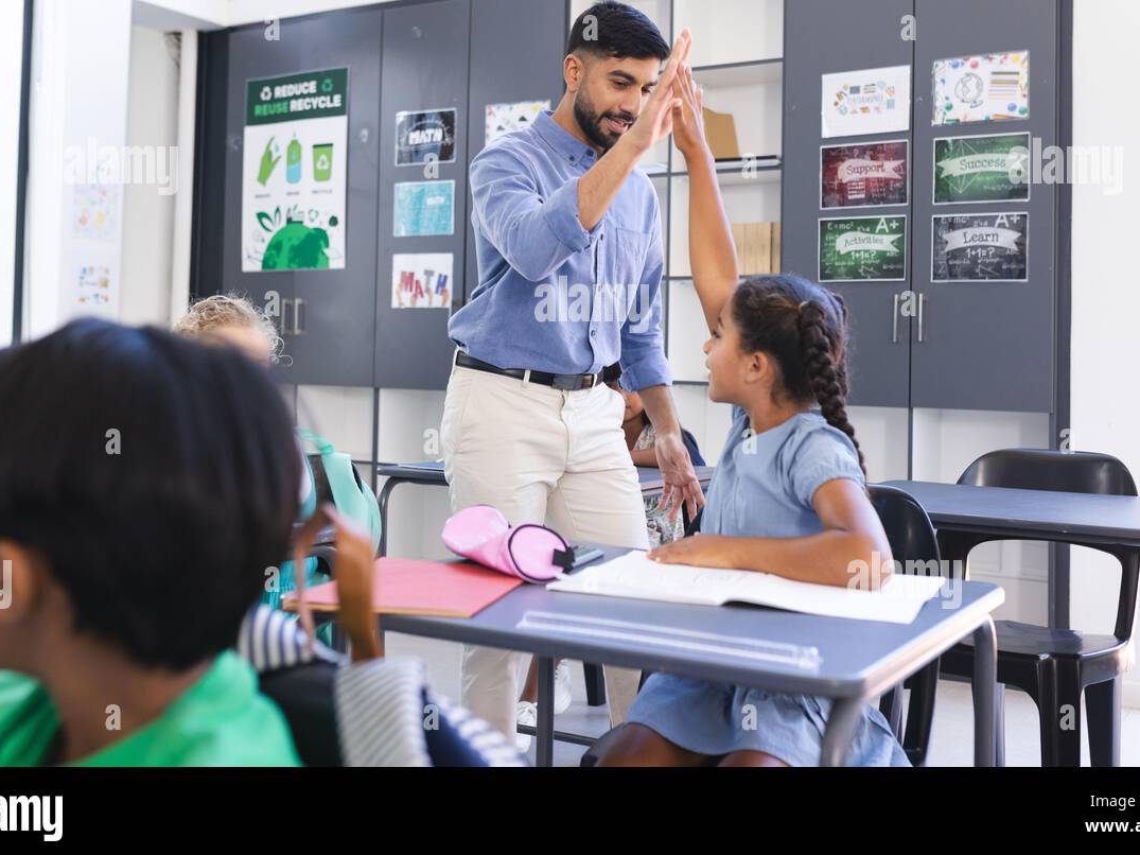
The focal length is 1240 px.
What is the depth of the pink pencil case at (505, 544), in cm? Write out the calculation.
Edge pixels: (446, 521), (567, 566)
Real span ≈ 17.8 cm
Span in the image = √((567 - 446)² + (566 - 521)²) = 129 px
Distance from the camera = focal length × real span / span in the image = 1240 × 17.8 / 129 = 171.1 cm
